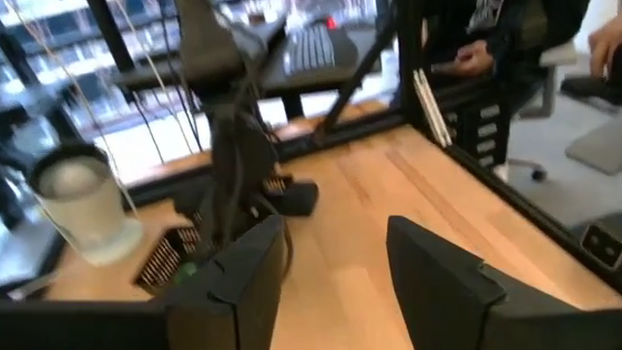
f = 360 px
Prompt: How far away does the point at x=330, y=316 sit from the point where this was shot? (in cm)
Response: 43.9 cm

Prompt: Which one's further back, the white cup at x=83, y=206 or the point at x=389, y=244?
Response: the white cup at x=83, y=206

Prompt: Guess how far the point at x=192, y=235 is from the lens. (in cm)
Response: 56.3 cm

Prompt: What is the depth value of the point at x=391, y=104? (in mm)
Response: 827 mm

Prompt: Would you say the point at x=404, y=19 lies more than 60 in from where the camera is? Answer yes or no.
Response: no

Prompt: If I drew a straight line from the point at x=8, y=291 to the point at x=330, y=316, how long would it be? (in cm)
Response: 50.1 cm

